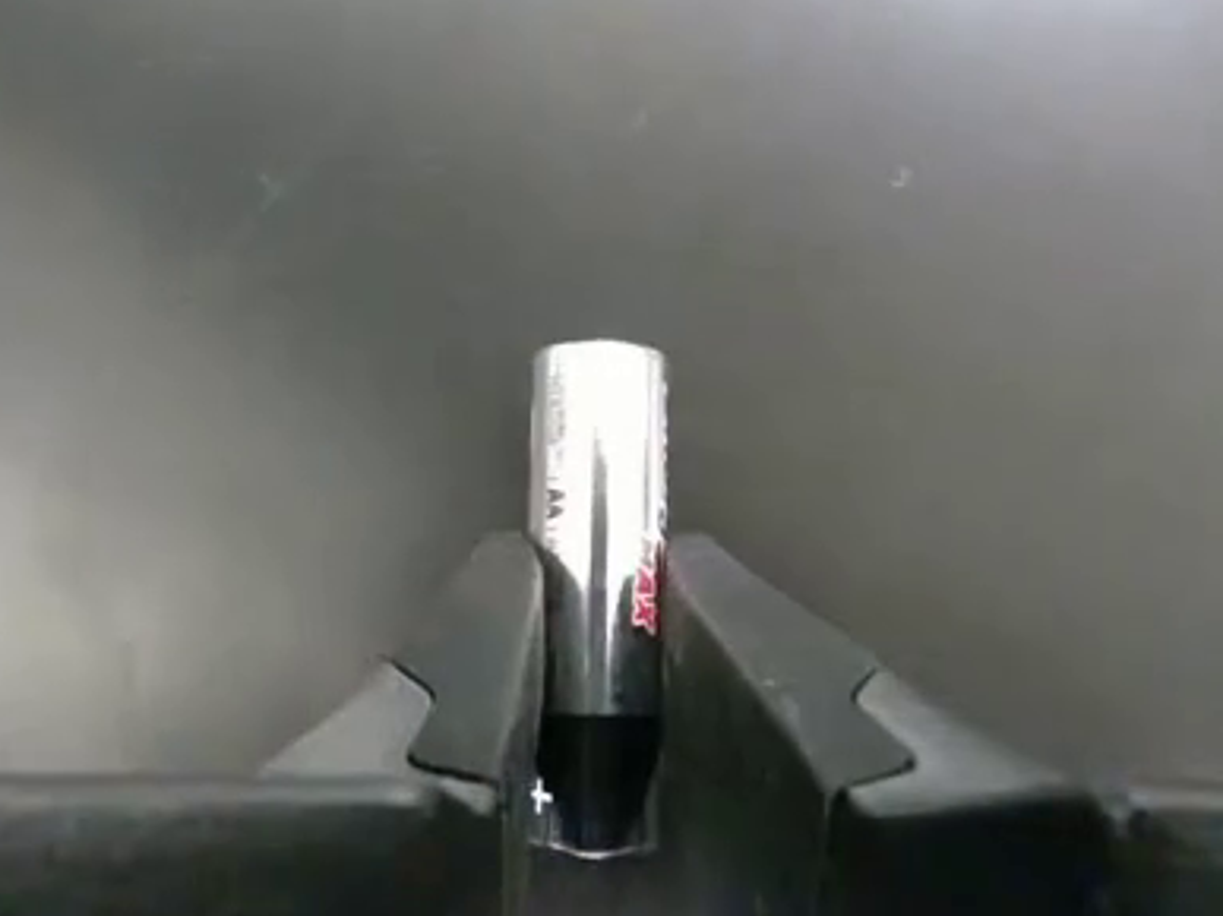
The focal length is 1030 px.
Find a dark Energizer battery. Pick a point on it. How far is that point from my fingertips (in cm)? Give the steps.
Where the fingertips would meet: pixel (601, 597), depth ≈ 11.0 cm
Dark Energizer battery: pixel (598, 380), depth ≈ 10.2 cm
Forward = object depth - fingertip depth = 10.2 - 11.0 = -0.8 cm
Right of the fingertips ≈ -0.1 cm
Down from the fingertips ≈ -2.3 cm
Straight-line distance = √(forward² + right² + down²) = √((-0.8)² + (-0.1)² + (-2.3)²) = 2.4 cm
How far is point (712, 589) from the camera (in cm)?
8.9
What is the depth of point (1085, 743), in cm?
10.8
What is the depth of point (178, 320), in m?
0.127
